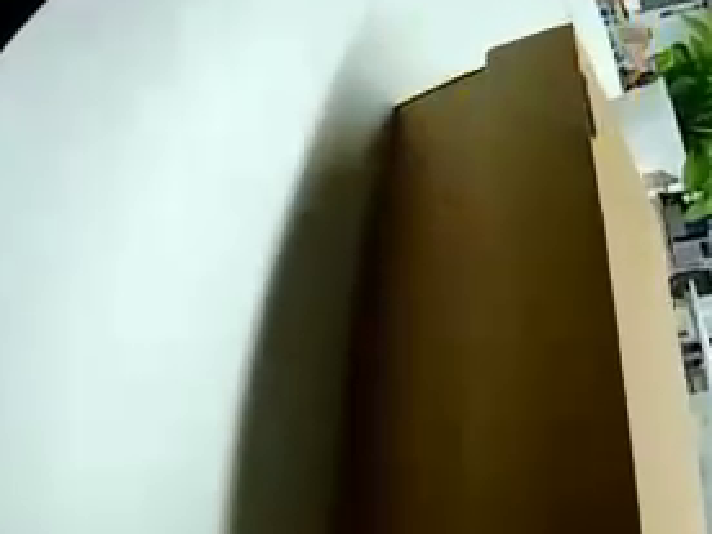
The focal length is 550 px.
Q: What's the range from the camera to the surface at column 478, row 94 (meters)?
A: 0.219 m.
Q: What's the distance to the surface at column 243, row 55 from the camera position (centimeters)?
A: 18.2 cm.
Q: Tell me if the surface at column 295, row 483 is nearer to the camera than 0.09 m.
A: No.
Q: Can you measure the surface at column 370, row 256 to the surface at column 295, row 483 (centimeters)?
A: 9.3 cm.
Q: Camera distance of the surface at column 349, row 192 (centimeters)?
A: 21.6 cm.
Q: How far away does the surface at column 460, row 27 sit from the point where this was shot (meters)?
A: 0.368 m.
